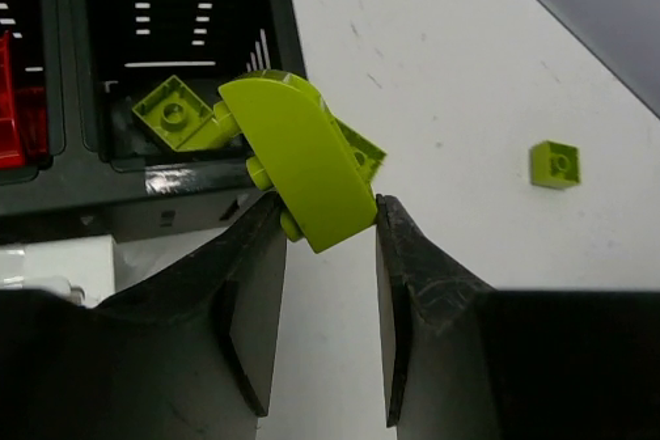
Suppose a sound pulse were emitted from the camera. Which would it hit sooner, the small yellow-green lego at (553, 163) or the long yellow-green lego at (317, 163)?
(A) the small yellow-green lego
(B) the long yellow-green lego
B
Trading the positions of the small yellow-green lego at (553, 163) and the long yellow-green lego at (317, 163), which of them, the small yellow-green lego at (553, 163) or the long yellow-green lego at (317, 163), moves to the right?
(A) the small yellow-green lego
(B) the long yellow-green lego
B
